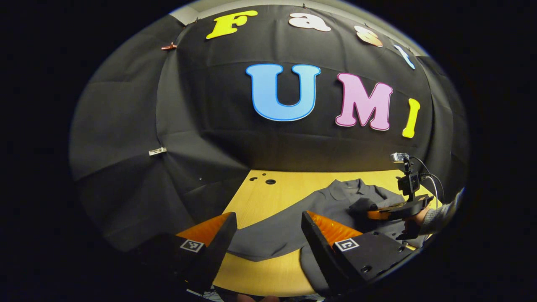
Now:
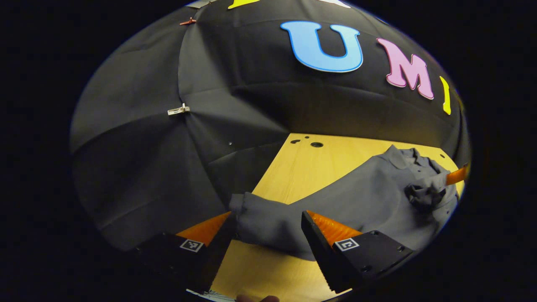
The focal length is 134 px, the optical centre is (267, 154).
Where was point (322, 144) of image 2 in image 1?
[275, 181]
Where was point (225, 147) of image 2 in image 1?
[196, 181]
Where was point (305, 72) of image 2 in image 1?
[261, 121]
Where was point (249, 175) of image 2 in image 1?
[216, 203]
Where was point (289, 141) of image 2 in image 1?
[248, 179]
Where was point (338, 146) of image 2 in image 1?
[288, 183]
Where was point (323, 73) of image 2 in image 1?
[276, 122]
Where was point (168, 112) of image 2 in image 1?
[149, 153]
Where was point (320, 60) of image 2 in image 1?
[274, 109]
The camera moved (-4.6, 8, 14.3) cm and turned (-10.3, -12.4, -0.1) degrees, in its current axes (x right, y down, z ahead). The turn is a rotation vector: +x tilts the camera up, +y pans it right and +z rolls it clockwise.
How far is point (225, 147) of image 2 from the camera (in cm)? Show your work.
Same point in image 1: (196, 181)
Lens distortion: too large to triangulate
Estimated depth: about 60.5 cm
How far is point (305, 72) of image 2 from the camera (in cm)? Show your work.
Same point in image 1: (261, 121)
Lens distortion: too large to triangulate
Estimated depth: about 41.6 cm
